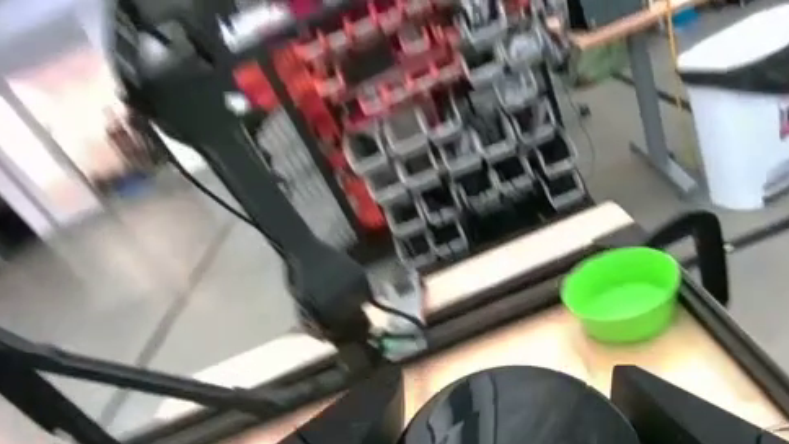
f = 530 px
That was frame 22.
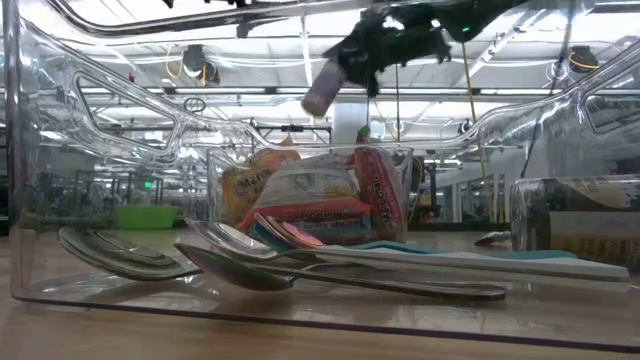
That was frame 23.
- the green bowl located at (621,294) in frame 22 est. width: 11.7 centimetres.
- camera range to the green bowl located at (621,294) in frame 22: 57.7 centimetres.
